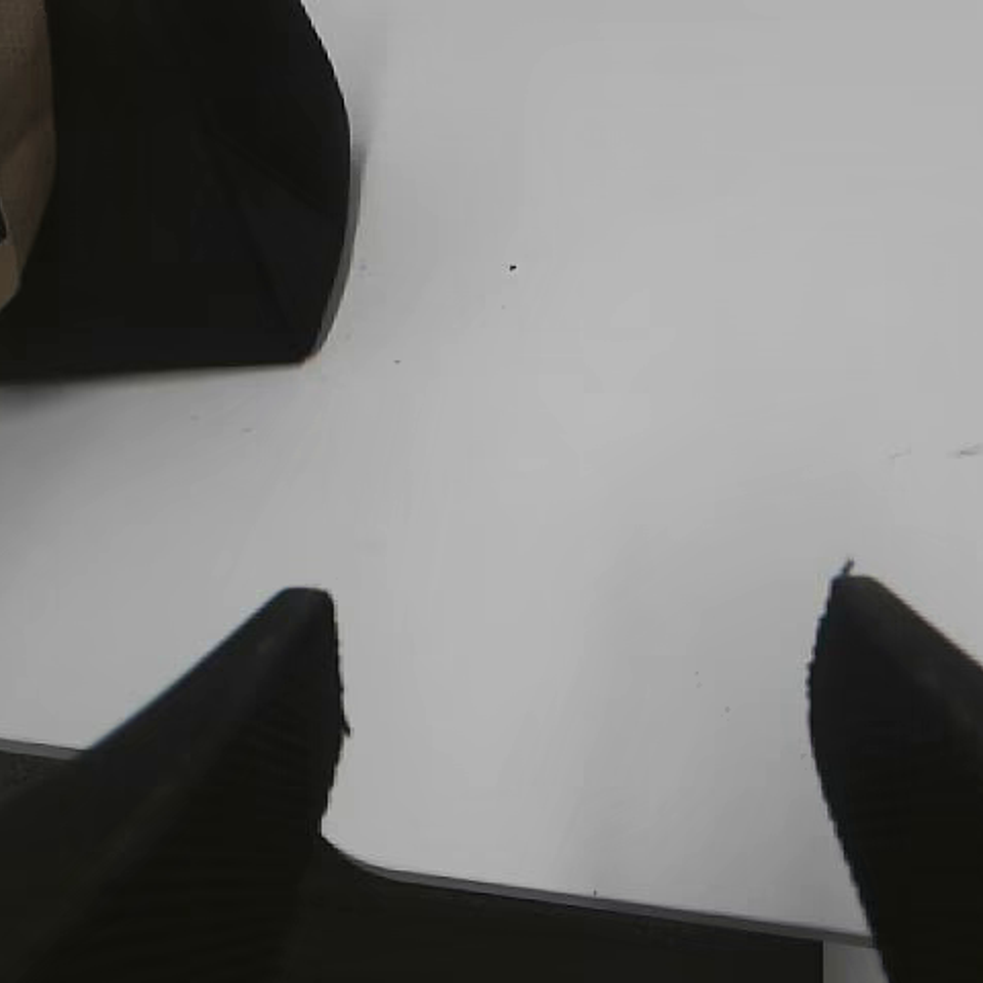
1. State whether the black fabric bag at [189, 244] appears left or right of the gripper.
Left.
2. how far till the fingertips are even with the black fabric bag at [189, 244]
11.1 in.
